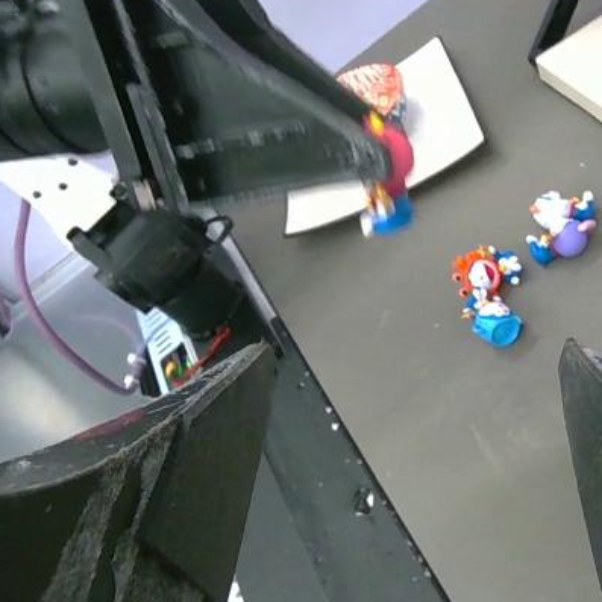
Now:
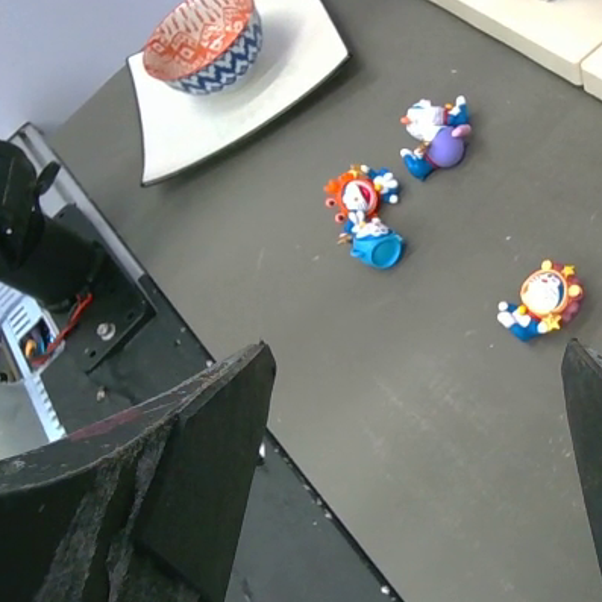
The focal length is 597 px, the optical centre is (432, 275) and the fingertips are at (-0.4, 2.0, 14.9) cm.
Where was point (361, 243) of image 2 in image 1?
[483, 320]
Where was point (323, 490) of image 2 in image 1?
[424, 548]
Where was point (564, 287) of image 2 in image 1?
out of view
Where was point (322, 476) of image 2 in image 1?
[424, 535]
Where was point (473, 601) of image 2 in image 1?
out of view
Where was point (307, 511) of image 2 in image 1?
[408, 566]
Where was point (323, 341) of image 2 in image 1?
[437, 406]
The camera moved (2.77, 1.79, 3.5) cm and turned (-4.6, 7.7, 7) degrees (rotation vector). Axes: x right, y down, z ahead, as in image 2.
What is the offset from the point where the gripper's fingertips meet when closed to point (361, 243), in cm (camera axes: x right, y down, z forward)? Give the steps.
Same point in image 1: (483, 320)
Lens distortion: small
Corrected for the turn = (483, 320) rotated by (4.6, -7.7, -7) degrees = (405, 270)
Disparity in x = 405 − 361 = 44 px
Pixels from centre = 405 − 432 = -27 px
Depth = (focal length × move right − pixels from centre × move ahead) ÷ disparity = (597 × 2.77 − (-27) × 3.5) ÷ 44 = (1653.69 − (-94.5)) ÷ 44 = 1748.19 ÷ 44 = 39.7 cm
Right of the camera = (x − centre x) × depth ÷ focal length = (361 − 432) × 39.7 ÷ 597 = -4.7 cm
Down from the camera = (y − centre y) × depth ÷ focal length = (243 − 275) × 39.7 ÷ 597 = -2.1 cm
From the fingertips = (right, down, depth) − fingertips = (-4.7, -2.1, 39.7) − (-0.4, 2.0, 14.9) = (-4.3, -4.1, 24.8) cm
Is that point where the fingertips would close? no
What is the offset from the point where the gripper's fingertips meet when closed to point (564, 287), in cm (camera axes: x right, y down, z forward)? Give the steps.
Same point in image 1: out of view, so can't triangulate
Depth by eye ≈ 32.3 cm
Right of the camera = (x − centre x) × depth ÷ focal length = (564 − 432) × 32.3 ÷ 597 = 7.1 cm
Down from the camera = (y − centre y) × depth ÷ focal length = (287 − 275) × 32.3 ÷ 597 = 0.6 cm
From the fingertips = (right, down, depth) − fingertips = (7.1, 0.6, 32.3) − (-0.4, 2.0, 14.9) = (7.5, -1.4, 17.4) cm
Is that point where the fingertips would close? no
